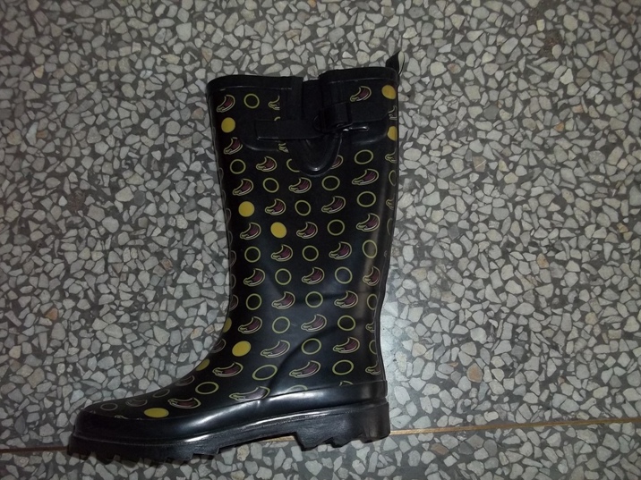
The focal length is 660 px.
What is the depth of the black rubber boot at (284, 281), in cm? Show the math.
Opposite edges: (221, 76), (221, 450)
Actual size ~ 34.3 cm
Size in pixels = 450 - 76 = 374 px
Depth = focal length * actual size / size in pixels = 660 * 34.3 / 374 = 60.5 cm
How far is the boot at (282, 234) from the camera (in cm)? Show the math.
Opposite edges: (227, 75), (227, 448)
Actual size ~ 34.1 cm
Size in pixels = 448 - 75 = 373 px
Depth = focal length * actual size / size in pixels = 660 * 34.1 / 373 = 60.3 cm
